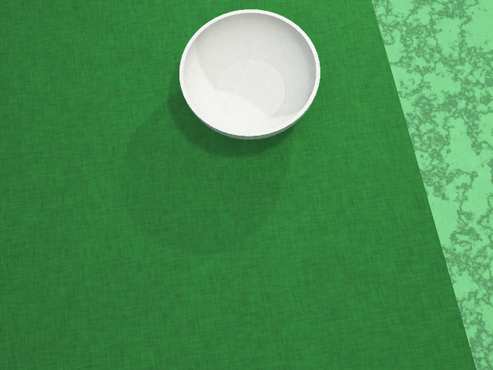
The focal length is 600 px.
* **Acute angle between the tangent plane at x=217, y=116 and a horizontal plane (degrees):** 41°
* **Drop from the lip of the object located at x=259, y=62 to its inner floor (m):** 0.049 m
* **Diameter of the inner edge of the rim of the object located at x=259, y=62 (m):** 0.147 m
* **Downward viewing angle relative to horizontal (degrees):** 73°
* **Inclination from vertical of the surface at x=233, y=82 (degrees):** 90°
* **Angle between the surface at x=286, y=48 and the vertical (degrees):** 41°
